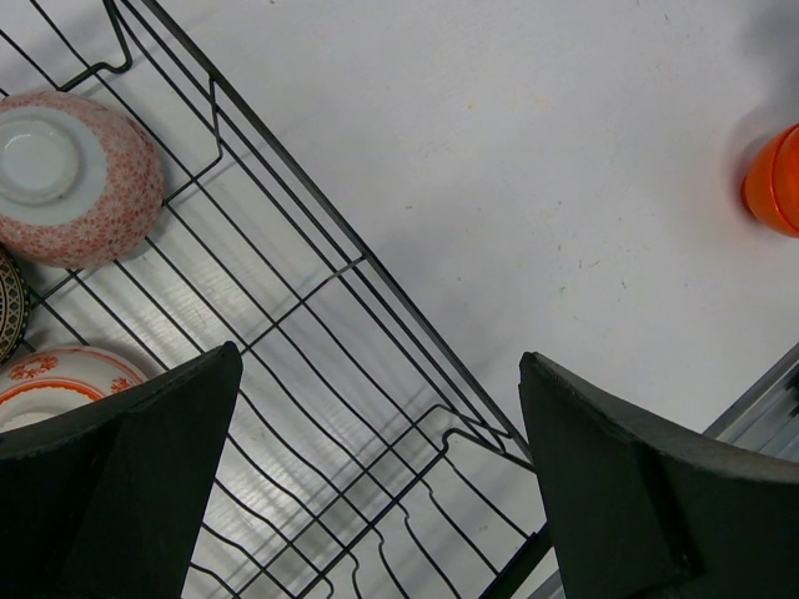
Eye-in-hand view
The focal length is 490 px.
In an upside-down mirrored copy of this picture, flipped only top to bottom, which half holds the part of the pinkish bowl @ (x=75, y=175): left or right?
left
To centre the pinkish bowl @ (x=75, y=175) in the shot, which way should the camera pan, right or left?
left
